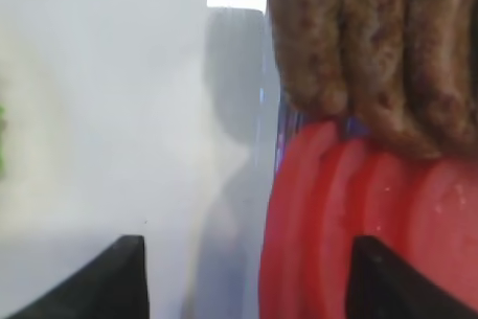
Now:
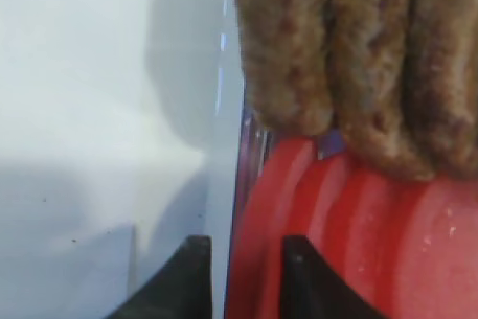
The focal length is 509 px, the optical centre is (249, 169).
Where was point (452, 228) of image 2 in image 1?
[462, 202]
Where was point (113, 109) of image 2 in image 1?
[177, 114]
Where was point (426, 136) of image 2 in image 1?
[425, 113]
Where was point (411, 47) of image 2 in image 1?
[407, 42]
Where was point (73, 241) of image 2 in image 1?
[144, 223]
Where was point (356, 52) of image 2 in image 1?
[362, 46]
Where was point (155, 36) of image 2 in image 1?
[210, 55]
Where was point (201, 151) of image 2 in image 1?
[247, 146]
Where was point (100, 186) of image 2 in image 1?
[166, 177]
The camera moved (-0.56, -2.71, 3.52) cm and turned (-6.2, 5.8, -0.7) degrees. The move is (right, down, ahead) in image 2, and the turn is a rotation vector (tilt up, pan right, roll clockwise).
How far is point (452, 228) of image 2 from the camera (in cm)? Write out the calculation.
Same point in image 1: (462, 202)
Lens distortion: small
With the camera's turn undone = (462, 202) rotated by (6.2, -5.8, 0.7) degrees = (403, 149)
Parallax in y = 149 − 228 = -79 px
Pixels from centre = 149 − 169 = -20 px
Depth = (focal length × move down − pixels from centre × move ahead) ÷ parallax = (509 × (-2.71) − (-20) × 3.52) ÷ (-79) = (-1379.39 − (-70.4)) ÷ (-79) = -1308.99 ÷ (-79) = 16.6 cm
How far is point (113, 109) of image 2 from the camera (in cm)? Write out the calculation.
Same point in image 1: (177, 114)
Lens distortion: small
With the camera's turn undone = (177, 114) rotated by (6.2, -5.8, 0.7) degrees = (123, 54)
Parallax in y = 54 − 109 = -55 px
Pixels from centre = 54 − 169 = -115 px
Depth = (focal length × move down − pixels from centre × move ahead) ÷ parallax = (509 × (-2.71) − (-115) × 3.52) ÷ (-55) = (-1379.39 − (-404.8)) ÷ (-55) = -974.59 ÷ (-55) = 17.7 cm
